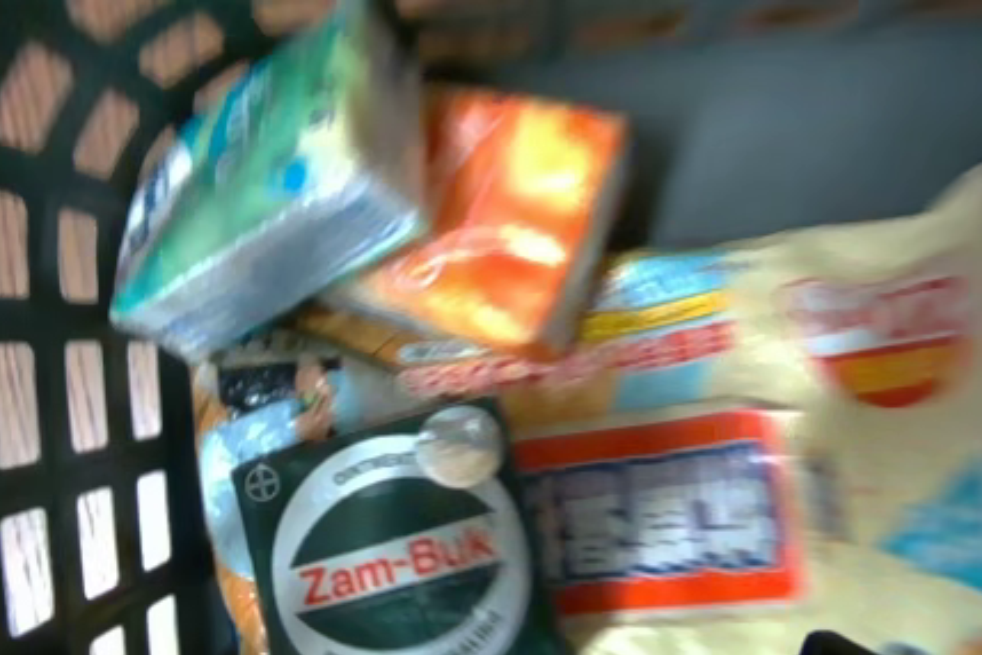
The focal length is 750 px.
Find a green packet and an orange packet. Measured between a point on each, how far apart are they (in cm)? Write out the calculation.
Green packet: at (406, 605), depth ~ 15.6 cm
Orange packet: at (488, 287), depth ~ 15.7 cm
Gap across the image ~ 6.9 cm
Depth gap = 15.7 - 15.6 = 0.1 cm
Distance = sqrt(gap across the image**2 + depth gap**2) = sqrt(6.9**2 + 0.1**2) = 6.9 cm
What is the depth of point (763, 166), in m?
0.193
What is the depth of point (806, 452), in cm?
16.1
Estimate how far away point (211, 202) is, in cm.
14.9
